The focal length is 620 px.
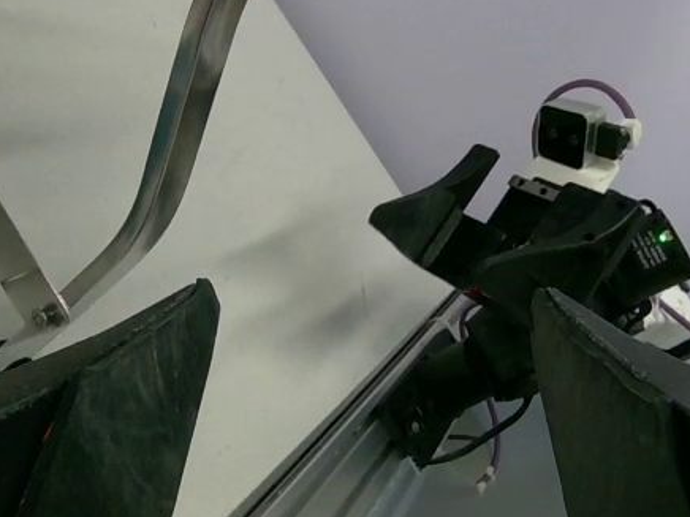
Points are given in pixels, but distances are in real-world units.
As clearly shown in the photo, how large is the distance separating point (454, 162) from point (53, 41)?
0.53 metres

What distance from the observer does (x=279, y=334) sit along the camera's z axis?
1.706 feet

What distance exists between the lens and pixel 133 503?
110mm

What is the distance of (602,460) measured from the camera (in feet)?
0.32

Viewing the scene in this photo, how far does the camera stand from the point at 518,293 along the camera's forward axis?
335 millimetres

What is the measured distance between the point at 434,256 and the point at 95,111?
28.6 centimetres

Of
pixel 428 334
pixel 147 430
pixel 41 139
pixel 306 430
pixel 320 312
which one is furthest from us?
pixel 428 334

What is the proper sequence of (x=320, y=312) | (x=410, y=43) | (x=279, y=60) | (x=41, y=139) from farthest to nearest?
(x=410, y=43), (x=279, y=60), (x=320, y=312), (x=41, y=139)

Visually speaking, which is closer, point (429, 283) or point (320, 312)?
point (320, 312)

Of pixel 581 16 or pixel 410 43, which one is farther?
pixel 410 43

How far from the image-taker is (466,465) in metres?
0.63

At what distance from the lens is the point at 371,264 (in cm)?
68.8

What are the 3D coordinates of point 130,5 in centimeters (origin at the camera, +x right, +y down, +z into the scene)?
(-20.4, -24.2, 59.4)

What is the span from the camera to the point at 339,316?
59.6 centimetres

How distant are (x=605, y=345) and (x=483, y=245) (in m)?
0.33

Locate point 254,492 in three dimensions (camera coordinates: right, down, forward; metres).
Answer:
(-0.059, 0.155, 0.424)

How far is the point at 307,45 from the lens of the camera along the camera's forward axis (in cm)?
91.3

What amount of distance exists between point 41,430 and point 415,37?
2.745ft

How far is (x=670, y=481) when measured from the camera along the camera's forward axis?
73 millimetres

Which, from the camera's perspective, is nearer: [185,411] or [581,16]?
[185,411]

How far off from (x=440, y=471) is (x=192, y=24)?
0.48 metres

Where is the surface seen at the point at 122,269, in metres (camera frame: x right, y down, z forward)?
(-0.101, 0.005, 0.292)

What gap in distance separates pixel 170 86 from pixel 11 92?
26.1 cm
